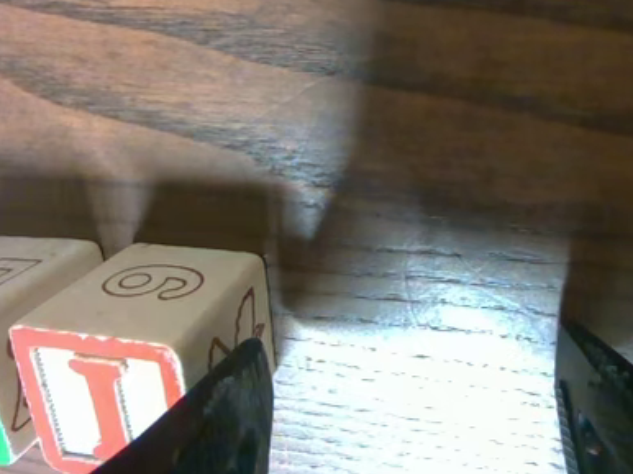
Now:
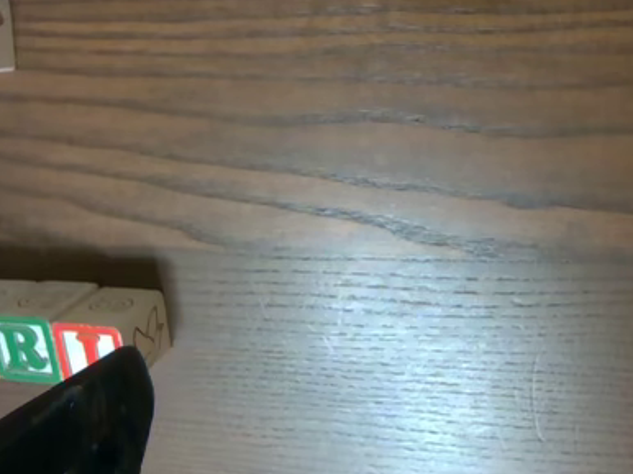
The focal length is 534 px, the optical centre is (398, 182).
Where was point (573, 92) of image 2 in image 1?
out of view
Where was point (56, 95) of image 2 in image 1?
out of view
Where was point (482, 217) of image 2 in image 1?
out of view
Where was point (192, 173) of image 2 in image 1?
[286, 11]
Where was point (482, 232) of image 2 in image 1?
out of view
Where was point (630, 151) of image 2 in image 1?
out of view
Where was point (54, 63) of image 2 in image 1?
out of view
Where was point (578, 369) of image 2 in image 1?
out of view
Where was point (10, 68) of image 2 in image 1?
out of view
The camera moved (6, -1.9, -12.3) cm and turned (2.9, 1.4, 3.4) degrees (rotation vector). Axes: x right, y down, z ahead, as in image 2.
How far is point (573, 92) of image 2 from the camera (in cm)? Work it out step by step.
Match in image 1: out of view, so can't triangulate
Estimated depth ≈ 18.1 cm
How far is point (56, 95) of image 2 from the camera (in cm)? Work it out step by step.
Match in image 1: out of view, so can't triangulate
Estimated depth ≈ 21.2 cm
